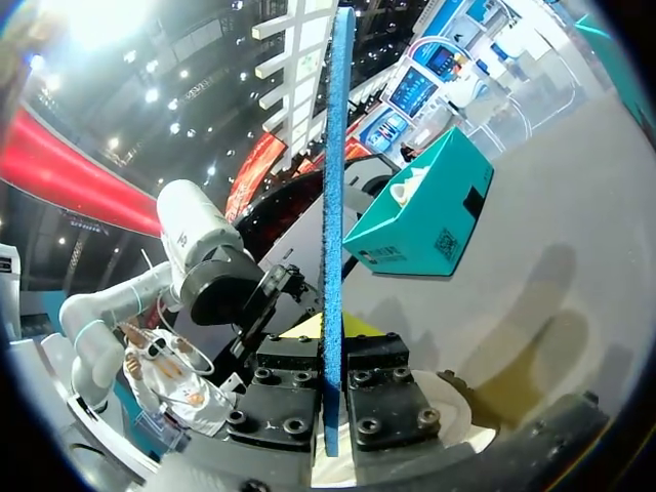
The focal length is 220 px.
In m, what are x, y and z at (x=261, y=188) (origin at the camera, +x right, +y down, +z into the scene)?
(-2.228, -1.509, 6.478)

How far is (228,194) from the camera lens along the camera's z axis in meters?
6.295

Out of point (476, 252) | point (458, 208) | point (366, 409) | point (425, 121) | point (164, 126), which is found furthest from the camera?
point (425, 121)

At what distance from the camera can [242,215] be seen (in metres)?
2.547

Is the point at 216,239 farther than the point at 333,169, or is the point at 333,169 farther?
the point at 216,239

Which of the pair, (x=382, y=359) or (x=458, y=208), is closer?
(x=382, y=359)

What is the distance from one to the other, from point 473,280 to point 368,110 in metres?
8.633

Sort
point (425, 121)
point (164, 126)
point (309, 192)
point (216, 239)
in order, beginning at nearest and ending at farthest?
point (216, 239)
point (309, 192)
point (164, 126)
point (425, 121)

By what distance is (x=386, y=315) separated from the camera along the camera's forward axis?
0.418 metres

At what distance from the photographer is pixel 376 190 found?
285.4 cm

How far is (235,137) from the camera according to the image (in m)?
5.732

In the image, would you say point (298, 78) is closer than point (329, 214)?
No

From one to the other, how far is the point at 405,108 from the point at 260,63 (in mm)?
4815

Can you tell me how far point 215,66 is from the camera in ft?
11.231

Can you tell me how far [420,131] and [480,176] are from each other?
6.473 meters

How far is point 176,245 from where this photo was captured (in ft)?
0.778

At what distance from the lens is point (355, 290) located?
27.56 inches

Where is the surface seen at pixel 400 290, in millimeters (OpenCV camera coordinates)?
(146, 118, 444)

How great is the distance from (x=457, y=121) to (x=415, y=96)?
1.751m

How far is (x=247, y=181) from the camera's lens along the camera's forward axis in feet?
20.850

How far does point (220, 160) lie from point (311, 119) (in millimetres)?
3489

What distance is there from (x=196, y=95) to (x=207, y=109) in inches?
22.43

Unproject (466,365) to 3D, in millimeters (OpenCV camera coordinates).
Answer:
(147, 142, 173)
